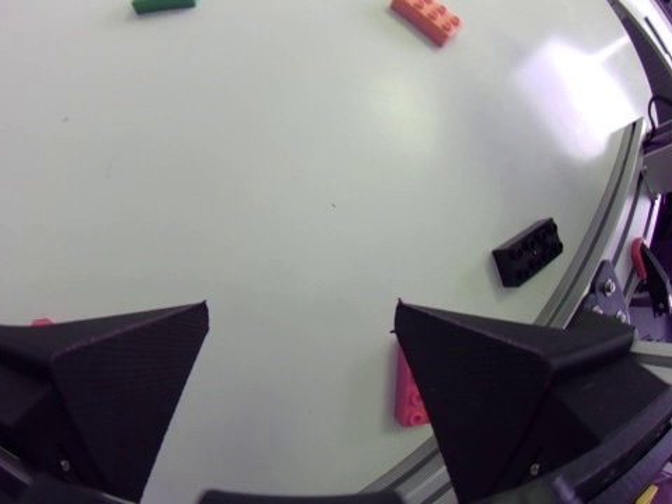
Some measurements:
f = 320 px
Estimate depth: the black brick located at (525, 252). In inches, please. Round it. Approximately 8 in
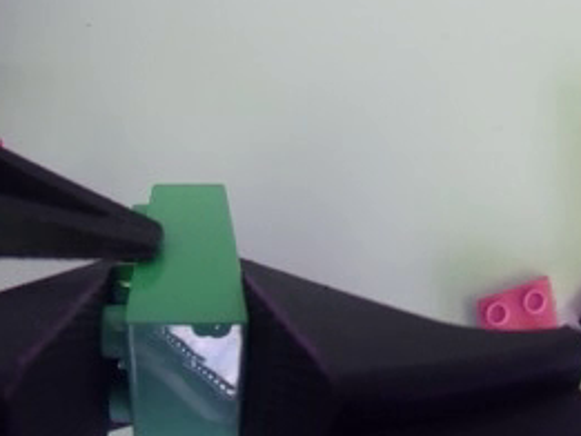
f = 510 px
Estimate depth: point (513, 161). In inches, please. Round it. Approximately 8 in
